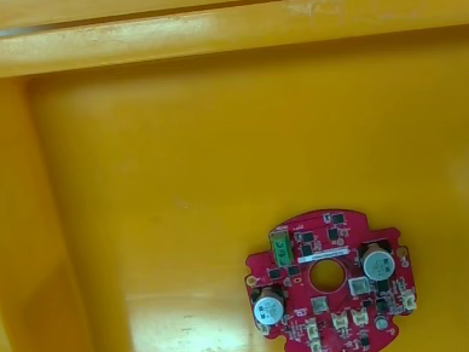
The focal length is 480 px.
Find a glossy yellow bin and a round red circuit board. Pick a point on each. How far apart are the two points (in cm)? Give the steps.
Glossy yellow bin: at (245, 22), depth: about 17.1 cm
Round red circuit board: at (326, 284), depth: about 26.8 cm
Gap in the image plane: about 12.4 cm
Depth gap = 26.8 - 17.1 = 9.7 cm
Straight-line distance = sqrt(gap in the image plane^2 + depth gap^2) = sqrt(12.4^2 + 9.7^2) = 15.7 cm
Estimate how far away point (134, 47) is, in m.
0.175
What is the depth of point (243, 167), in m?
0.254
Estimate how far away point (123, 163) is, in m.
0.257
